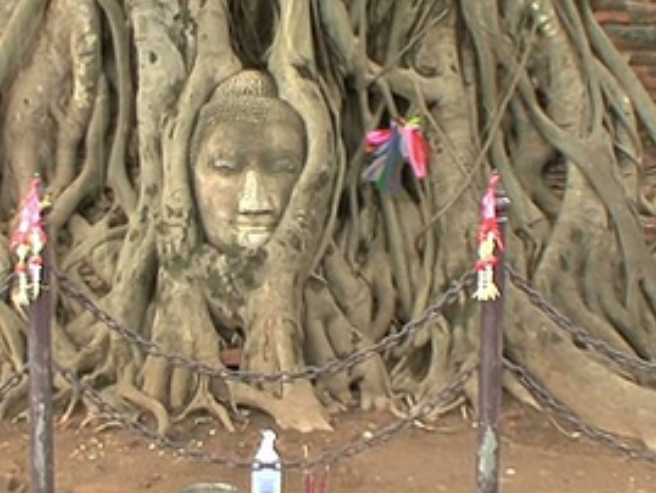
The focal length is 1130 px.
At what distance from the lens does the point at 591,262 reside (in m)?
5.78

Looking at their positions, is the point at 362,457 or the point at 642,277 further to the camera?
the point at 642,277

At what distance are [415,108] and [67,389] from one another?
2154 millimetres

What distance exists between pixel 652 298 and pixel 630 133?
36.0 inches

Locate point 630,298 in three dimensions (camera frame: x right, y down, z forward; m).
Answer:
(1.50, 0.26, 5.79)

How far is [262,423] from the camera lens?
500 centimetres

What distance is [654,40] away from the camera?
21.8ft

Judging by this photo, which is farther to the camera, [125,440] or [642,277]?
[642,277]

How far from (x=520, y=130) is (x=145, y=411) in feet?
8.18

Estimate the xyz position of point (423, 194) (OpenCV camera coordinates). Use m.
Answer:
(0.47, -0.26, 5.63)

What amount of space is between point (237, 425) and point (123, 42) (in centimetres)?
196

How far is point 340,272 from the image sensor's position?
5449 mm

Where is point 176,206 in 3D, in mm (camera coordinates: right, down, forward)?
(-697, -185, 5156)

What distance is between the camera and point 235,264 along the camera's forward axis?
17.1 ft

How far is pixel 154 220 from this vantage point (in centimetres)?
526

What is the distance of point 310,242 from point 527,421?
125 centimetres

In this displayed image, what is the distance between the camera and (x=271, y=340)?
16.6ft

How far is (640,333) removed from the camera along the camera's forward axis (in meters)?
5.67

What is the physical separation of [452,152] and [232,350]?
146 centimetres

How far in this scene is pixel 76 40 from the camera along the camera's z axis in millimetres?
5442
